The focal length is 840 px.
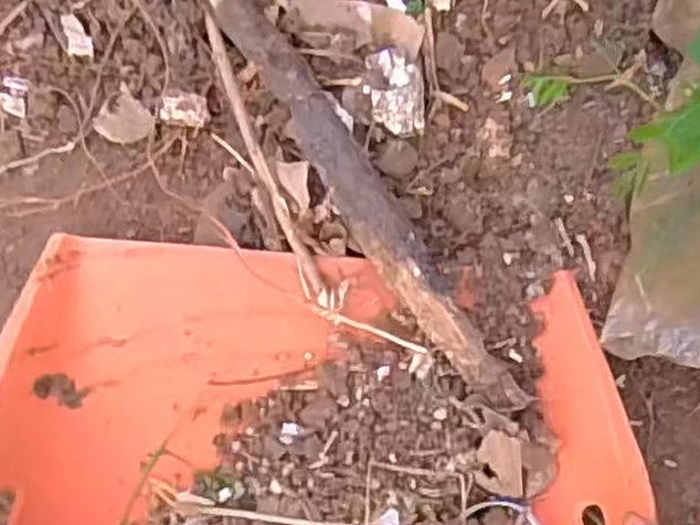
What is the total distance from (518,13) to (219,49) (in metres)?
0.22

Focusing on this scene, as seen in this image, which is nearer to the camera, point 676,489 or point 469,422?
point 469,422

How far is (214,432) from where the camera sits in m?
0.59

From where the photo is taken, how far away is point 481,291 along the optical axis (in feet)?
2.02

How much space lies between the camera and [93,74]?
0.60 m

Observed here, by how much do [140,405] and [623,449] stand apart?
336 millimetres

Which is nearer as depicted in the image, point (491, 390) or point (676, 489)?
point (491, 390)

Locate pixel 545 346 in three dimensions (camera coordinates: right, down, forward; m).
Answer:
(0.145, 0.062, 0.619)

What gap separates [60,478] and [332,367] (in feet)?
0.65

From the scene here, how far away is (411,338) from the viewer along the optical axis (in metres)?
0.61

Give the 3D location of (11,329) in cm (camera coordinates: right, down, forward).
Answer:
(-21.8, 4.3, 54.2)

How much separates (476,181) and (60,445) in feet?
1.16

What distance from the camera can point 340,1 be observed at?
0.61 metres

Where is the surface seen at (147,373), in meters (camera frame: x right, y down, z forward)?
(-0.142, 0.078, 0.589)

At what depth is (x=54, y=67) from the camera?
59.8cm

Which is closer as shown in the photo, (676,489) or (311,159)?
(311,159)

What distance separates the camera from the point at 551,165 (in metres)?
0.63

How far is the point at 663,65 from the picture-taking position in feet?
2.07

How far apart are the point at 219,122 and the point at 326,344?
0.18 m

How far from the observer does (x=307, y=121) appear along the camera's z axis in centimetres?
58.0

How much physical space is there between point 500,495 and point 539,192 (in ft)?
0.74
